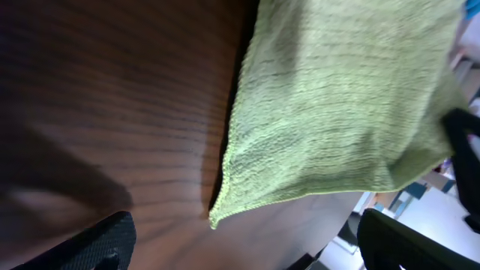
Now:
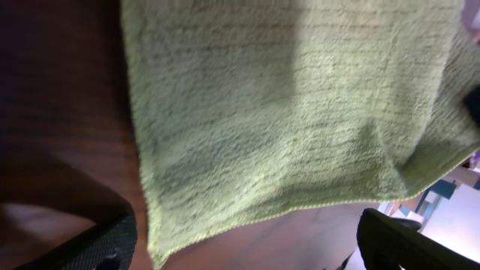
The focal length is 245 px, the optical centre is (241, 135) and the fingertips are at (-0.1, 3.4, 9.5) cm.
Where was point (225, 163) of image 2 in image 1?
[269, 155]
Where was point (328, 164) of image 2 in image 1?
[336, 161]
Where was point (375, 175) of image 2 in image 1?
[371, 171]
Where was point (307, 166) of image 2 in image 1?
[321, 161]
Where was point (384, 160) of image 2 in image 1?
[379, 161]
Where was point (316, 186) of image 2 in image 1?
[326, 177]
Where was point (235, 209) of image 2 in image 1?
[267, 190]
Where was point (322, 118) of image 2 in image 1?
[335, 124]
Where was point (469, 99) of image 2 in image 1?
[446, 119]
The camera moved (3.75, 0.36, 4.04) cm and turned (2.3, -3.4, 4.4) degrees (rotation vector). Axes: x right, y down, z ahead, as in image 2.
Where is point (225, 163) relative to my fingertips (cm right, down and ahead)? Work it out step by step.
Same point in image 1: (269, 155)
Lens distortion: small
Without the rotation = (269, 155) rotated by (-2.3, 3.4, -4.4) degrees = (286, 162)
Shift in x = 286 - 225 = 61 px
Pixels from centre = 286 - 241 = 45 px
Depth = (focal length × move right - pixels from centre × move ahead) / shift = (245 × 3.75 - 45 × 4.04) / 61 = (918.75 - 181.8) / 61 = 736.95 / 61 = 12.1 cm
Right of the camera = (x - centre x) × depth / focal length = (225 - 241) × 12.1 / 245 = -0.8 cm
Down from the camera = (y - centre y) × depth / focal length = (163 - 135) × 12.1 / 245 = 1.4 cm
From the fingertips = (right, down, depth) - fingertips = (-0.8, 1.4, 12.1) - (-0.1, 3.4, 9.5) = (-0.7, -2.0, 2.6) cm
Between the fingers? no
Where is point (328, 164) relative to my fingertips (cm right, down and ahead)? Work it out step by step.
Same point in image 1: (336, 161)
Lens distortion: small
Without the rotation = (336, 161) rotated by (-2.3, 3.4, -4.4) degrees = (356, 164)
Shift in x = 356 - 328 = 28 px
Pixels from centre = 356 - 241 = 115 px
Depth = (focal length × move right - pixels from centre × move ahead) / shift = (245 × 3.75 - 115 × 4.04) / 28 = (918.75 - 464.6) / 28 = 454.15 / 28 = 16.2 cm
Right of the camera = (x - centre x) × depth / focal length = (328 - 241) × 16.2 / 245 = 5.8 cm
Down from the camera = (y - centre y) × depth / focal length = (164 - 135) × 16.2 / 245 = 1.9 cm
From the fingertips = (right, down, depth) - fingertips = (5.8, 1.9, 16.2) - (-0.1, 3.4, 9.5) = (5.9, -1.5, 6.7) cm
Between the fingers? no
